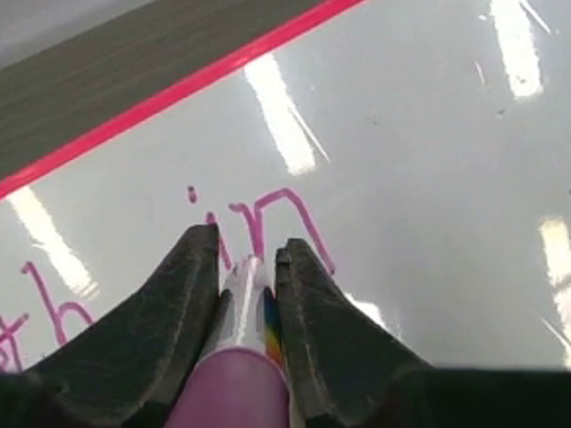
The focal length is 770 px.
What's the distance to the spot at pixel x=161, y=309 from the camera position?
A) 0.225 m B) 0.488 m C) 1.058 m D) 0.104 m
D

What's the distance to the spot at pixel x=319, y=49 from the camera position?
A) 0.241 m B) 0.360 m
A

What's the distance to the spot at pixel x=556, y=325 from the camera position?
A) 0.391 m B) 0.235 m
B

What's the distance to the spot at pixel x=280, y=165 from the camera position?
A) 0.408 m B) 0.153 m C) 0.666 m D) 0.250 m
D

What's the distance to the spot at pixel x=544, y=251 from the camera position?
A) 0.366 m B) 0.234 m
B

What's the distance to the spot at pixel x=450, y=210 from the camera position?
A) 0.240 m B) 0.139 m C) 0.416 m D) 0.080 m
A

